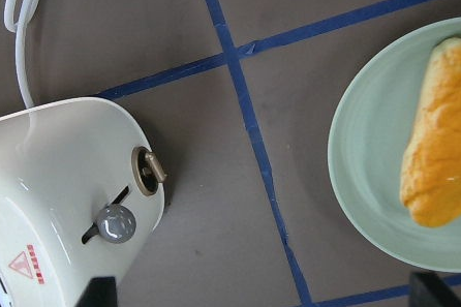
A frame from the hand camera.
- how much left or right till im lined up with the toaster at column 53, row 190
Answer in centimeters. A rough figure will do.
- From here, 11 cm to the left.
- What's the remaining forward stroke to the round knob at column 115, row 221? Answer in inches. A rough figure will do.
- About 5 in along the axis.
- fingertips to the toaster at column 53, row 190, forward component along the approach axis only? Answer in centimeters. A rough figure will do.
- Approximately 12 cm.
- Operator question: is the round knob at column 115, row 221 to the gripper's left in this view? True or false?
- True
